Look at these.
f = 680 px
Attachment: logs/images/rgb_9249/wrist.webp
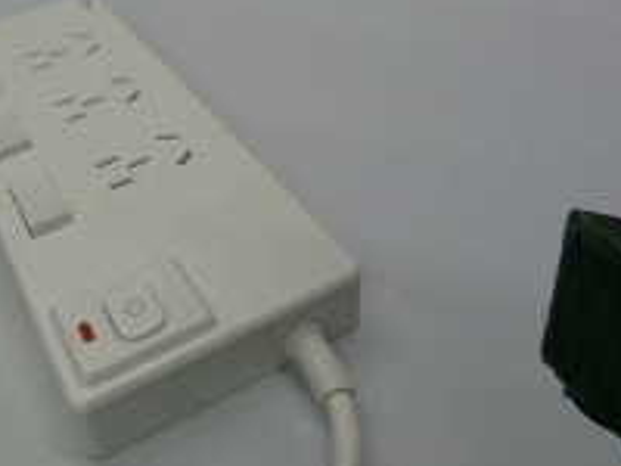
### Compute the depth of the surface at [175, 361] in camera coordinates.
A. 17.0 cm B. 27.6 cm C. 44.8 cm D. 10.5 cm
A

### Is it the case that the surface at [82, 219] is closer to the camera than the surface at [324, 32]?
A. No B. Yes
B

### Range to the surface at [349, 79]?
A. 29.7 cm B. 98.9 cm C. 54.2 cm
A

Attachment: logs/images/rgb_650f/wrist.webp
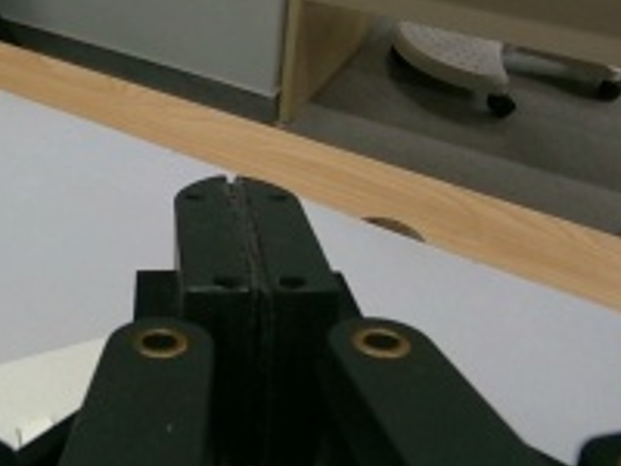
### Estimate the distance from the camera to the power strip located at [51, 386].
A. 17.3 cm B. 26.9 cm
B

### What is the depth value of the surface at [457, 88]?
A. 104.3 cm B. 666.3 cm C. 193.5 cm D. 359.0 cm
C

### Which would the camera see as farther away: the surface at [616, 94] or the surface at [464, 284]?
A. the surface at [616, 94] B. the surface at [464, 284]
A

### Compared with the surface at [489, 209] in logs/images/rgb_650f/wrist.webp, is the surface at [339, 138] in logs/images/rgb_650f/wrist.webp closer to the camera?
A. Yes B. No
B

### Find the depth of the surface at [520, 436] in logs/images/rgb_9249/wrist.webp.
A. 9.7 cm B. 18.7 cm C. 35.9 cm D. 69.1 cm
B

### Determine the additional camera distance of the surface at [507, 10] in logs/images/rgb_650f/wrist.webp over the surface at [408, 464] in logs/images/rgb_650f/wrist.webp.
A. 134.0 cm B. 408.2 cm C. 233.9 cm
A

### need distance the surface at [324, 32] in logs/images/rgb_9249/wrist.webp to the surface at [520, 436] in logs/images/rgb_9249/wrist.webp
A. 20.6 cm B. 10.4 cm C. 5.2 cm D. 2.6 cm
A

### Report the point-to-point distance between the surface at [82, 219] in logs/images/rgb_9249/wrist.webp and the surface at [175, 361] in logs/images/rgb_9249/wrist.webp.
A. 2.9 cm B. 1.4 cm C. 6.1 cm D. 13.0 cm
C

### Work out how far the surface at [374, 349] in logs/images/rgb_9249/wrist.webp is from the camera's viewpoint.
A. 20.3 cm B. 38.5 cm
A

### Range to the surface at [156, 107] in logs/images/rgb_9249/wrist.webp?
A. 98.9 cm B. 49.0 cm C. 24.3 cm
C

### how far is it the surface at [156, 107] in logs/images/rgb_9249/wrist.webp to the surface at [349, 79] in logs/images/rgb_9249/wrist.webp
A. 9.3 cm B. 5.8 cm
A

